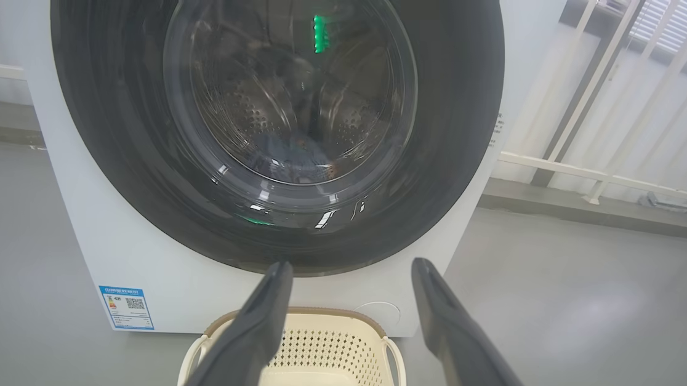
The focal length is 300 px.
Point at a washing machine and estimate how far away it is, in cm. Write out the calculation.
Pixel: (202, 112)
Edge pixels: (53, 168), (491, 168)
Apparent size = 491 - 53 = 438 px
Actual size ≈ 55.4 cm
Depth = focal length · actual size / apparent size = 300 · 55.4 / 438 = 37.9 cm
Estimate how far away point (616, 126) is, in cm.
131.6
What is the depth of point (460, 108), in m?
0.334
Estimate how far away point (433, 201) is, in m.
0.391
